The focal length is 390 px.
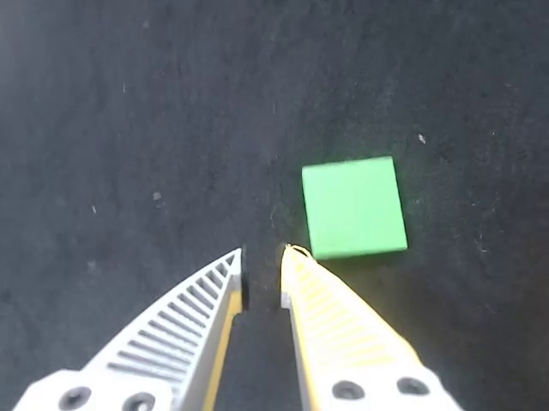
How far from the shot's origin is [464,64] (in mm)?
163

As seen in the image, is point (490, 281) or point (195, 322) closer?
point (195, 322)

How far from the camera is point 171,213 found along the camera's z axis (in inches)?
6.28

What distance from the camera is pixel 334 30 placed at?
17.0 cm

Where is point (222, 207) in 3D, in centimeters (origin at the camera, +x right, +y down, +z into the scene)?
(-1.7, 0.3, 15.8)

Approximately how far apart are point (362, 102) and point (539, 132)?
0.07 metres

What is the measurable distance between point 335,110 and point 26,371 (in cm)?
16.1

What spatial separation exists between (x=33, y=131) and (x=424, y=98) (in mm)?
167

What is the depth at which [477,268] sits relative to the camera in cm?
14.6

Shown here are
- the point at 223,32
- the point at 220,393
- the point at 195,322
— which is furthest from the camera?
the point at 223,32

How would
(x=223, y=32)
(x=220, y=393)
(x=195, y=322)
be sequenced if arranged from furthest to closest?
1. (x=223, y=32)
2. (x=220, y=393)
3. (x=195, y=322)

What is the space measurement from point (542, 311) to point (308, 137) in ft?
0.35

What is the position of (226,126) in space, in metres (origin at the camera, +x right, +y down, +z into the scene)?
(-0.016, -0.031, 0.165)

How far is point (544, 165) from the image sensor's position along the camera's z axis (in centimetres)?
15.2

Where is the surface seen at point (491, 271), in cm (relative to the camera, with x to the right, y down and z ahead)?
(8.4, 2.6, 14.6)

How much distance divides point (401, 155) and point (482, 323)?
0.226 ft

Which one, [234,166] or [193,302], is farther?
[234,166]

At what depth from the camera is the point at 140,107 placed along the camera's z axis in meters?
0.17

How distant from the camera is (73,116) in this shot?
6.74 inches

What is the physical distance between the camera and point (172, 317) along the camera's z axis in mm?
96

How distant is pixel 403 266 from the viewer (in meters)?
0.15

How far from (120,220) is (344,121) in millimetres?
101

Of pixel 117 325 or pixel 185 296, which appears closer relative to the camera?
pixel 185 296
